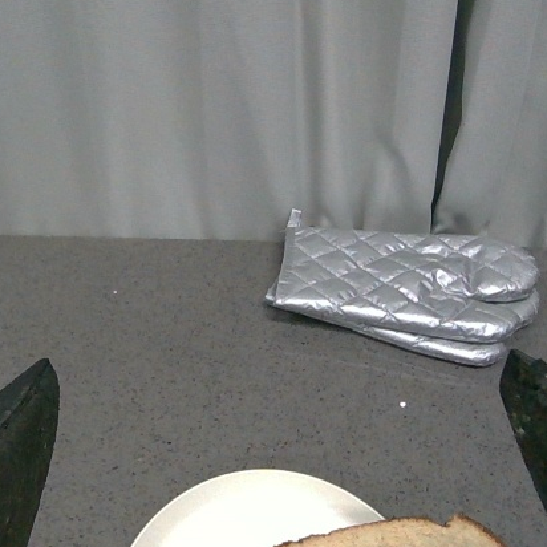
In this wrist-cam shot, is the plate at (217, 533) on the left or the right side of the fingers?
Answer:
left
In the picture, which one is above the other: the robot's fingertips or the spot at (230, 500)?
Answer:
the robot's fingertips
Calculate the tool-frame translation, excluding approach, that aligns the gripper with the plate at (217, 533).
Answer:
left by 0.014m, down by 0.248m
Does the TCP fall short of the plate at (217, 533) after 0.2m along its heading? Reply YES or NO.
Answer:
NO
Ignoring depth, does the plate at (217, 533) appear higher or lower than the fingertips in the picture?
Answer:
lower
